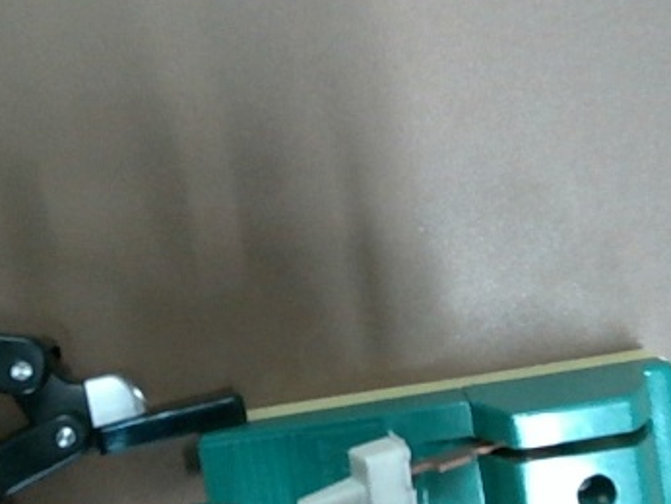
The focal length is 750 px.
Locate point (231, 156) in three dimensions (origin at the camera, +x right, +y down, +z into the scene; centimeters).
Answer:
(-2.9, -2.6, 21.0)

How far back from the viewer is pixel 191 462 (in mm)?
211

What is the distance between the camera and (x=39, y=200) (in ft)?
0.698

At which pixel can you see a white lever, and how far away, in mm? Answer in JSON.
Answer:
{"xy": [375, 499], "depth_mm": 159}

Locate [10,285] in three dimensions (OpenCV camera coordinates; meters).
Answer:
(-0.093, 0.010, 0.213)

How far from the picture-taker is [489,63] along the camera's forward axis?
0.678ft

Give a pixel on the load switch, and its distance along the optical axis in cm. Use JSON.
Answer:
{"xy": [561, 479], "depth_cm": 16.1}

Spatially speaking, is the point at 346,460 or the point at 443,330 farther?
the point at 443,330

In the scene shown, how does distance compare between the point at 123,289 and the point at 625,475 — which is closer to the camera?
the point at 625,475

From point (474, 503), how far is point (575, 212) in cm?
8.3

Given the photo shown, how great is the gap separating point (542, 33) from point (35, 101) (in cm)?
14.2

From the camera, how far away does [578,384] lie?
6.91 inches

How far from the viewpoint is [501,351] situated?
20.7 cm

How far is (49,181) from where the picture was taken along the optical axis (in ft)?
0.698

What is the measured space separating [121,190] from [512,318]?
0.377 feet

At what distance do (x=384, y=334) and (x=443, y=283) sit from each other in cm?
2.1

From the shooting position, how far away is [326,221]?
0.686 ft

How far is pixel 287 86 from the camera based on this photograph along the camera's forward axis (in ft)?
0.687
